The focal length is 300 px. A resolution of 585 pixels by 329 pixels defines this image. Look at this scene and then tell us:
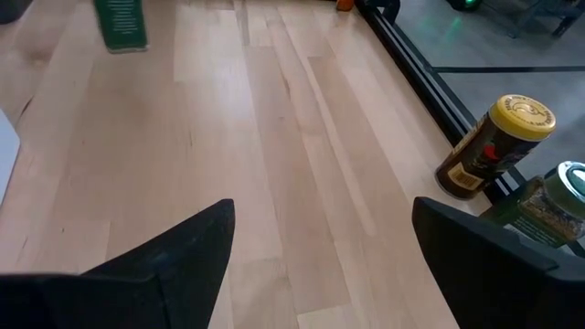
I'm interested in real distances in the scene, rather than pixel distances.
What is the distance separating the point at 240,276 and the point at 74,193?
16.5 centimetres

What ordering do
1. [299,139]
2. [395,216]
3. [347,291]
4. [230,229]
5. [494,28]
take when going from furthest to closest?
[494,28] → [299,139] → [395,216] → [347,291] → [230,229]

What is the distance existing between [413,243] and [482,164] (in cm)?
10.0

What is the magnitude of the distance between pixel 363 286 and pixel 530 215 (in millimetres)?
144

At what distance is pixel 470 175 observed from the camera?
299 mm

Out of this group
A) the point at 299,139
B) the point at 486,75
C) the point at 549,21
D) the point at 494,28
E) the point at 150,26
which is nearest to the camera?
the point at 299,139

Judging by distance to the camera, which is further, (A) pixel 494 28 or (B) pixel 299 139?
(A) pixel 494 28

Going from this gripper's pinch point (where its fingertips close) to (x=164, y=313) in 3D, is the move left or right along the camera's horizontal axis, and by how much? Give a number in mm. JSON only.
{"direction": "left", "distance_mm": 37}

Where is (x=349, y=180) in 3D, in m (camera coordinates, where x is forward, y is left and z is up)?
(0.317, -0.063, -0.018)

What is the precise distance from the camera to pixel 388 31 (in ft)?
1.648

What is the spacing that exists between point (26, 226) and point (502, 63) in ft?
9.559

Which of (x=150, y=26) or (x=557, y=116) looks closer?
(x=150, y=26)

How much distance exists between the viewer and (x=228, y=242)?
0.328ft

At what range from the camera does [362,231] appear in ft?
0.925

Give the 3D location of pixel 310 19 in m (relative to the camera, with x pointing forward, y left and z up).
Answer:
(0.522, -0.034, 0.254)

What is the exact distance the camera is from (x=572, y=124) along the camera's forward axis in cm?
193.8

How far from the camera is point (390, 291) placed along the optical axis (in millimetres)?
251

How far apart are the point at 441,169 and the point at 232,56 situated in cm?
31.0

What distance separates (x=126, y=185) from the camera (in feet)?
0.895

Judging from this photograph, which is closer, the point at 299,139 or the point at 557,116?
the point at 299,139

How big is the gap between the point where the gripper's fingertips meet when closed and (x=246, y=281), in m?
0.157

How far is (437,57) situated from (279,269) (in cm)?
242.4

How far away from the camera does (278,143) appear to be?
334 millimetres

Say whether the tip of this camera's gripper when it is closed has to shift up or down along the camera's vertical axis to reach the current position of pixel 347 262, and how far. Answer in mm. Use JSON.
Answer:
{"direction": "down", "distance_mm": 69}

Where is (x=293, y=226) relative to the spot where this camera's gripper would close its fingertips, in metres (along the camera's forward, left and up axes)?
(0.165, 0.008, -0.039)

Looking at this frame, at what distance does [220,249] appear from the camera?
0.301ft

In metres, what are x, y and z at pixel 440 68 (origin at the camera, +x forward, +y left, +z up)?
(2.126, -1.075, 0.689)
